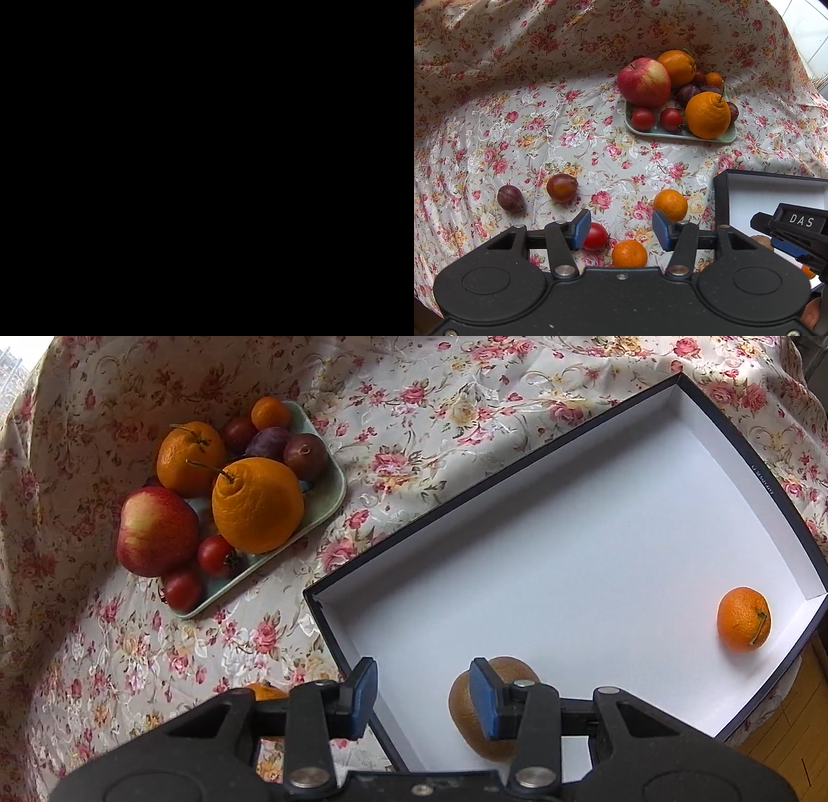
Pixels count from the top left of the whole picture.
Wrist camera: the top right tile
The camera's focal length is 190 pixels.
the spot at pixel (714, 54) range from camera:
28.0 centimetres
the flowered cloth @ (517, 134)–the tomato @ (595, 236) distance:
20.0 centimetres
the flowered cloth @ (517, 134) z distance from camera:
27.2 centimetres
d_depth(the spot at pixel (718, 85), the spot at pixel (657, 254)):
6.9 centimetres
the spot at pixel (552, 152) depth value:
26.2 centimetres
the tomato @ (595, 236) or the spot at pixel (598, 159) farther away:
the spot at pixel (598, 159)
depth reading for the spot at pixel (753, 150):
26.0 centimetres
